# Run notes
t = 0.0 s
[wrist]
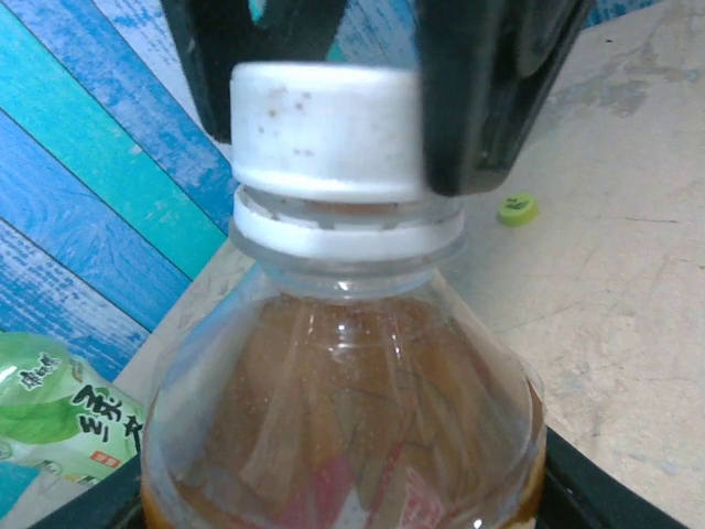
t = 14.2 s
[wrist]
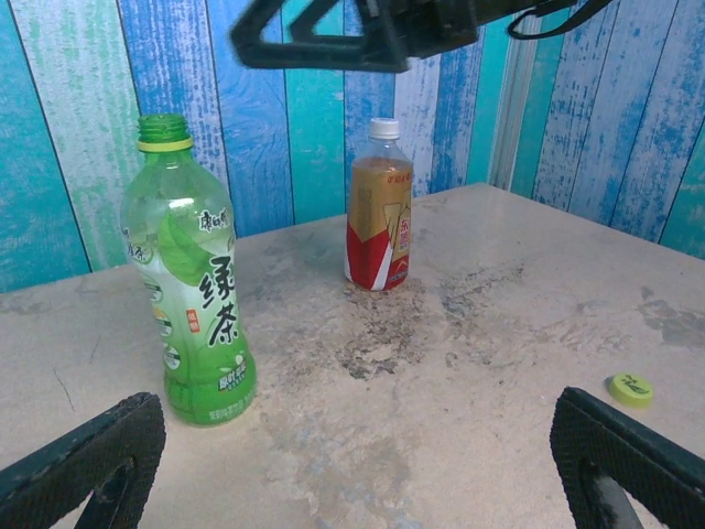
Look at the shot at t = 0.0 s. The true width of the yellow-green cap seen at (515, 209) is 3.0 centimetres.
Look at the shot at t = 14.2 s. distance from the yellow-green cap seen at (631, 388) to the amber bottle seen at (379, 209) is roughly 27.4 centimetres
